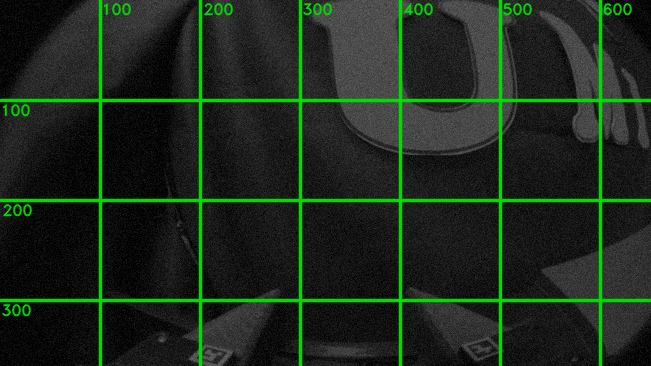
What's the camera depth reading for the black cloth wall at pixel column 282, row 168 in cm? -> 29.9
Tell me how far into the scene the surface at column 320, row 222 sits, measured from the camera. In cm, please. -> 30.9
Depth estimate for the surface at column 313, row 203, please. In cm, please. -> 30.4
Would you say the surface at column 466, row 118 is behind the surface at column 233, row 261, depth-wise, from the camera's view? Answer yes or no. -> No.
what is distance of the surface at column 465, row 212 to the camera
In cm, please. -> 26.9
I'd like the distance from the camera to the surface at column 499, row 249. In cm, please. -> 27.0
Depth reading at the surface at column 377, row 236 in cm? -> 30.0
